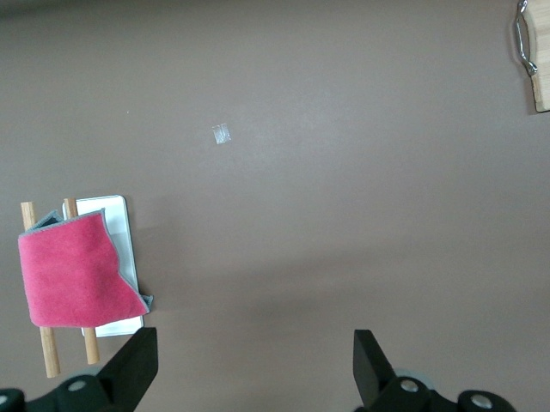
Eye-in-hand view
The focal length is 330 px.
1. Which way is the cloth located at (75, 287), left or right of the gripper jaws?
left
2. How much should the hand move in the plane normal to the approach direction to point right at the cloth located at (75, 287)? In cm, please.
27.5 left / 7.3 down
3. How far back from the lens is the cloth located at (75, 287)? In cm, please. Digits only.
46.4
